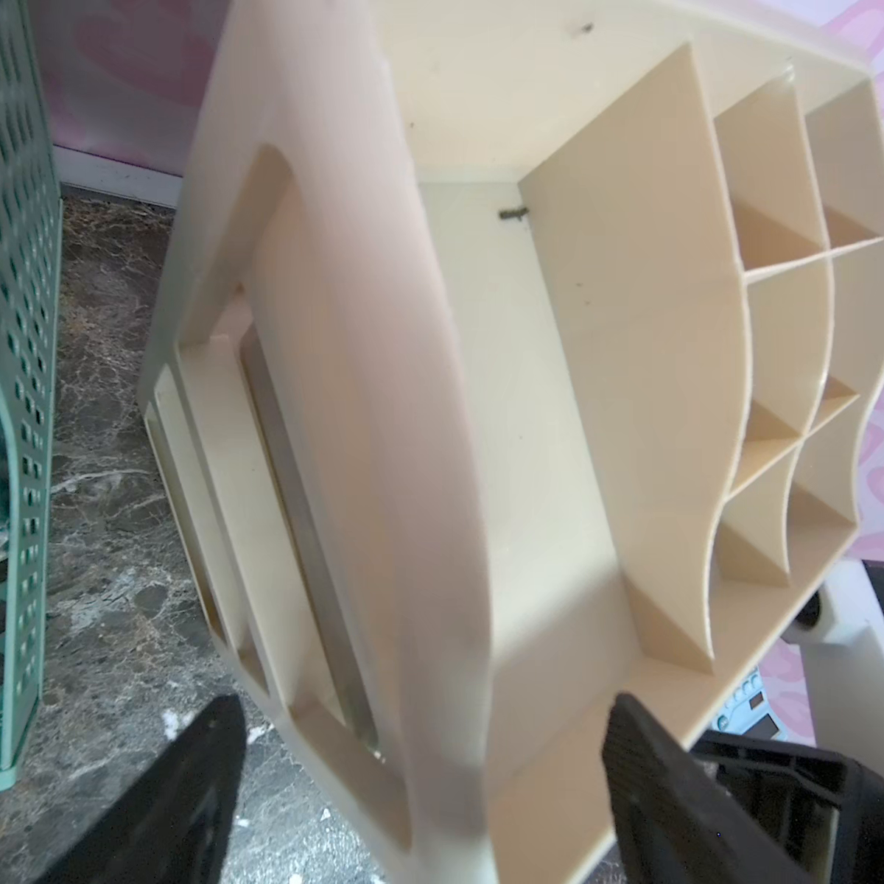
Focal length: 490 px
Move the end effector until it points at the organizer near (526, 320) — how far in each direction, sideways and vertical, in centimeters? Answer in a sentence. Shift it 3.0 centimetres right and 5.2 centimetres up.
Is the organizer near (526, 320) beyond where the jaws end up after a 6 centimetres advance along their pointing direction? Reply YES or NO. YES
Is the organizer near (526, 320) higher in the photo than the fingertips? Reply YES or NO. YES.
